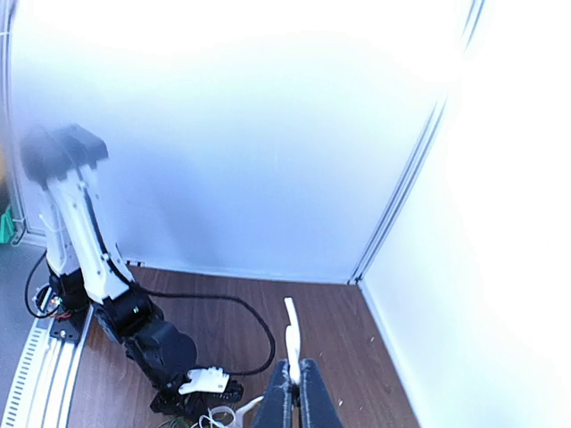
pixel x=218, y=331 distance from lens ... 61 cm
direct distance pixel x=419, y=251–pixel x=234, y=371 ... 51 cm
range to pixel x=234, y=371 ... 54 cm
